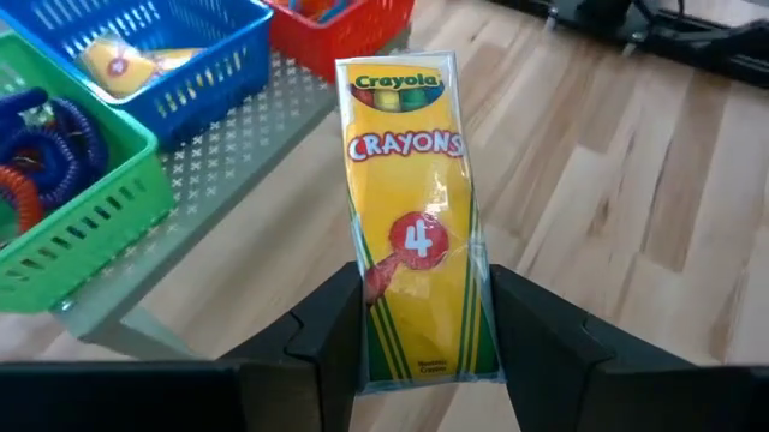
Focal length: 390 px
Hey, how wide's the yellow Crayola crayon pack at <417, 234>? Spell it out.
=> thirty-two millimetres
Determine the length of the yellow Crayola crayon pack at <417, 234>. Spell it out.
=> ninety millimetres
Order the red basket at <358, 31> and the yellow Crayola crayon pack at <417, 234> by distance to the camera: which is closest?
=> the yellow Crayola crayon pack
